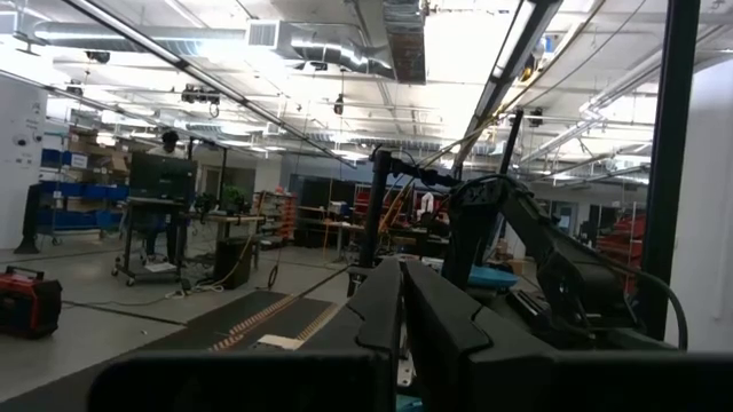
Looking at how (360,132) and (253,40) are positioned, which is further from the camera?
(360,132)

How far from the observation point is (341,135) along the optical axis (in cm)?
564.3

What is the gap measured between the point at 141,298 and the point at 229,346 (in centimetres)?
140.6

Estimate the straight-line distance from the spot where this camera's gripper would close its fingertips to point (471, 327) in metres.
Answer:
0.045

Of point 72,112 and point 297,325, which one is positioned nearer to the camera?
point 297,325

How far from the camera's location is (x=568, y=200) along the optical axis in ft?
17.794

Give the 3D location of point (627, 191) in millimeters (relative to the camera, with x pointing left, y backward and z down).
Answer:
(-3689, -5268, -254)

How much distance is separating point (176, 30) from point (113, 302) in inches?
102.12

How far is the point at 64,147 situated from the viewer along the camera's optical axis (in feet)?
16.366

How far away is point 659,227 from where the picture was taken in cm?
60.6

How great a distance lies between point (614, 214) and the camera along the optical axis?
17.364 feet

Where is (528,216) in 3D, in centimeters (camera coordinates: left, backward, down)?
(-21.0, -49.0, 1.0)

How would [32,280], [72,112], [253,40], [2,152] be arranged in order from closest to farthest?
[32,280] → [253,40] → [2,152] → [72,112]

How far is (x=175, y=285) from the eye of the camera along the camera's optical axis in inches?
158.73

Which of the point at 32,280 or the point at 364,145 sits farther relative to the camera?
the point at 364,145

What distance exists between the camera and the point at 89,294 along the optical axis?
11.312 feet

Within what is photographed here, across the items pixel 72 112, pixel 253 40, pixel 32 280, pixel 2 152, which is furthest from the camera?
pixel 72 112

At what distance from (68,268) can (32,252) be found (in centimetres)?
95.4

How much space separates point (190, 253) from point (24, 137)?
250.4 cm

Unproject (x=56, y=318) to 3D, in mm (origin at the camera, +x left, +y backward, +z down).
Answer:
(2220, -2600, 776)

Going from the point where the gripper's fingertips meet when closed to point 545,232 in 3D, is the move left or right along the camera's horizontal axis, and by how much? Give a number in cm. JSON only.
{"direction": "right", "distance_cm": 20.9}

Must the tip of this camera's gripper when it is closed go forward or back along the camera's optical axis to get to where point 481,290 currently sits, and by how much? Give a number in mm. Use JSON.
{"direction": "forward", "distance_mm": 947}

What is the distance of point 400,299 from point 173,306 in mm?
3877

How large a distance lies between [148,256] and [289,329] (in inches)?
96.54

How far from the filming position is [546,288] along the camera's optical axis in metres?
0.427

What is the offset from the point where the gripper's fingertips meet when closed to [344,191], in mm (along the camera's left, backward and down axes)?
(413, -5733, -297)

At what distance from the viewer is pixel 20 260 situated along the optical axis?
424.6 centimetres
